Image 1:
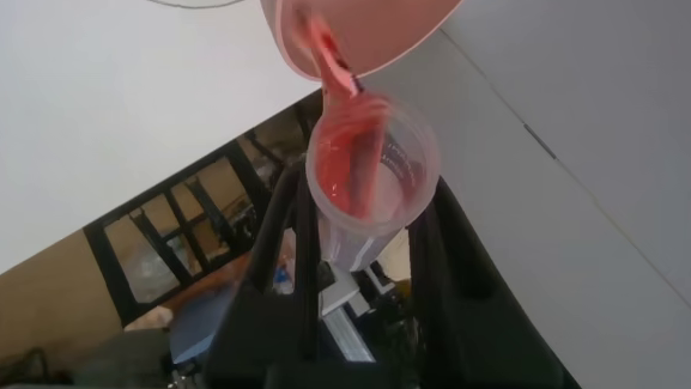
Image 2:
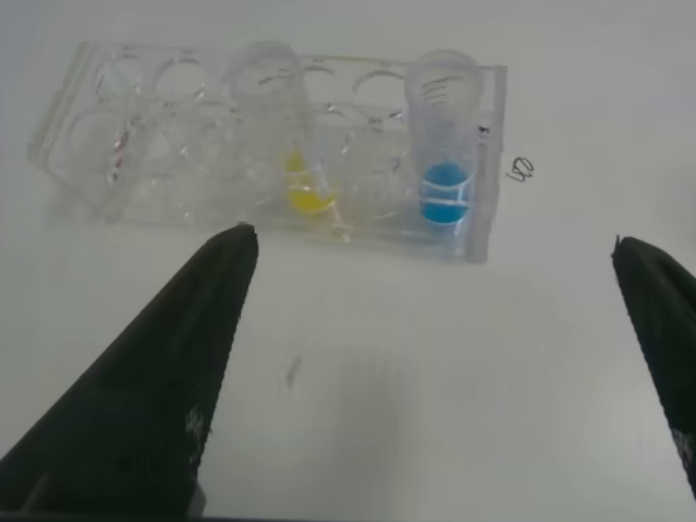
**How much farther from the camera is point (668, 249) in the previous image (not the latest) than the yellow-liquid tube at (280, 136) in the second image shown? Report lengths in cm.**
8.7cm

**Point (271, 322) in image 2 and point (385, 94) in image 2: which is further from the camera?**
point (385, 94) in image 2

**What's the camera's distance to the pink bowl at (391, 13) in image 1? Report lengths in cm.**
26.5cm

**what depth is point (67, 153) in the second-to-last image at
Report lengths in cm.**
26.7cm

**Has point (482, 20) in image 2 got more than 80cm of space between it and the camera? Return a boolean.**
false

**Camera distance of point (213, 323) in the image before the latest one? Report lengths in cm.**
84.4cm

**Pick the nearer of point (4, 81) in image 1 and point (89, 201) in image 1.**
point (4, 81) in image 1

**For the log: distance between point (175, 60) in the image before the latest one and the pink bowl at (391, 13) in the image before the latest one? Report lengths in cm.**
14.9cm

